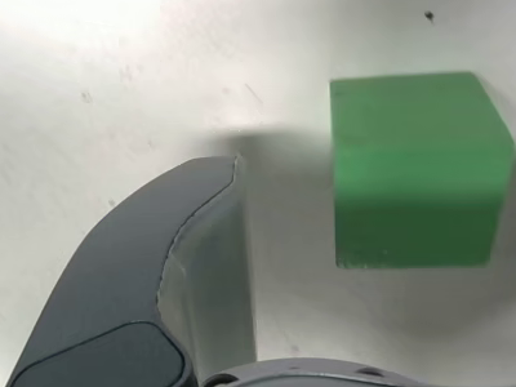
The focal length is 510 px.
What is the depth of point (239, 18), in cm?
14.1
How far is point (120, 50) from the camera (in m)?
0.151
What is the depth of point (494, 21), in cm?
13.4
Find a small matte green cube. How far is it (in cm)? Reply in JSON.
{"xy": [416, 169], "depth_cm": 11.8}
